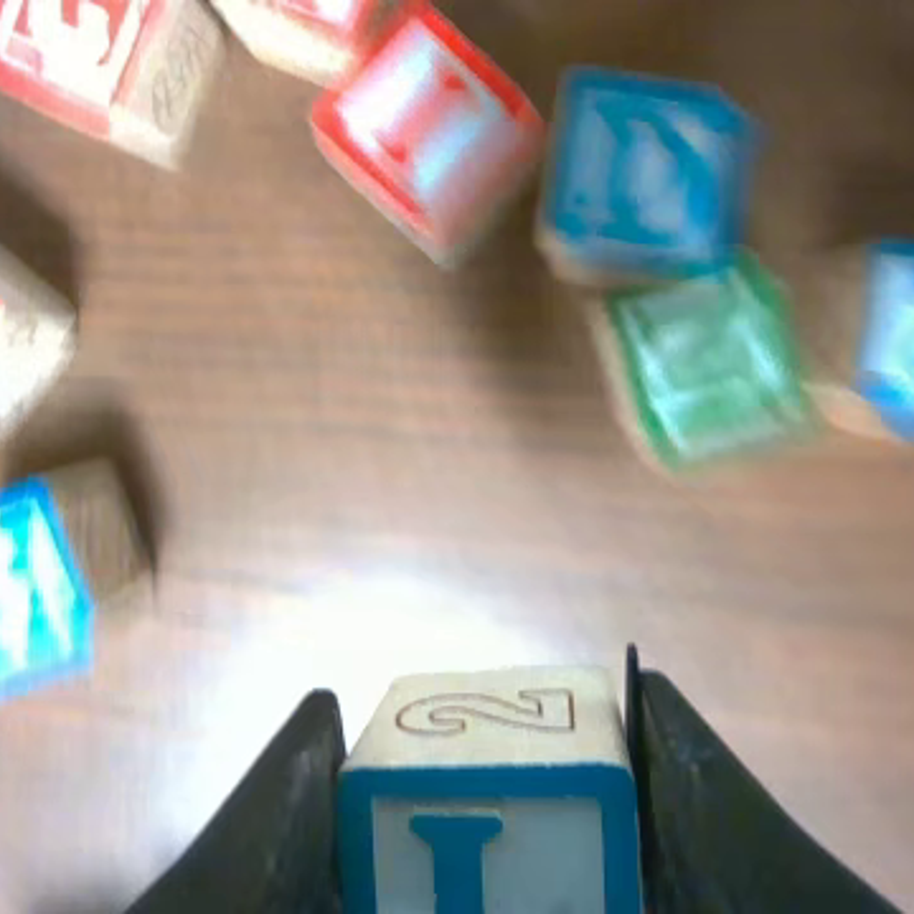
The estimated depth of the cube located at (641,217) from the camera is six inches.
